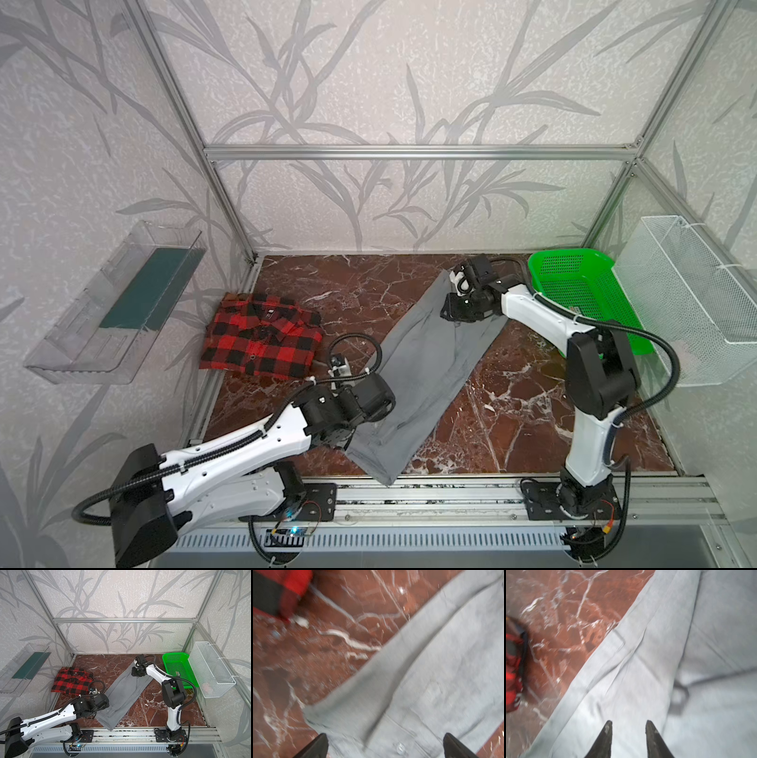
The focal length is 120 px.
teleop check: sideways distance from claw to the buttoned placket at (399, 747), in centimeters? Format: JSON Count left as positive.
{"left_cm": -2.5}
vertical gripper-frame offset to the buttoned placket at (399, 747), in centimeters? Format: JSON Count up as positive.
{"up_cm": -10.2}
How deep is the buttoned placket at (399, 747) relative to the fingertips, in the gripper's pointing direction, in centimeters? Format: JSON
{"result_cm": 6.1}
